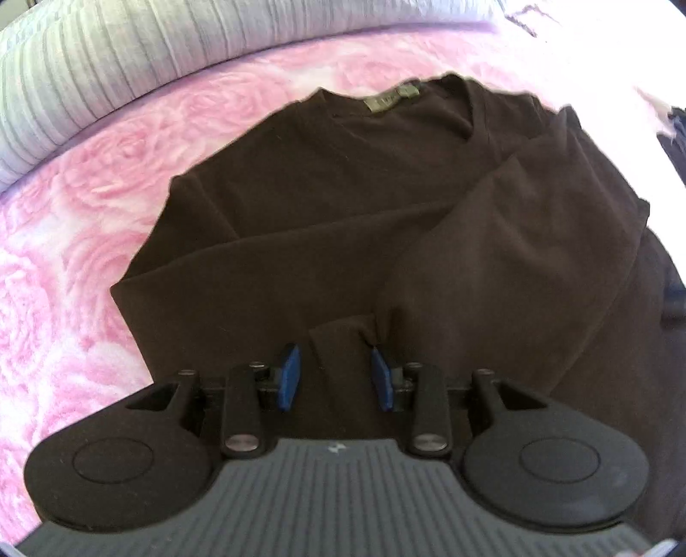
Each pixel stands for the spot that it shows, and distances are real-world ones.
The spot at column 354, row 410 from the spot at column 398, row 478, distance? My estimate is 10.2 centimeters.
Give me the depth of the spot at column 354, row 410. Roughly 14.8 centimeters.
Compute the depth of the spot at column 243, row 440 in camera coordinates. The spot at column 243, row 440 sits about 6.1 centimeters away.
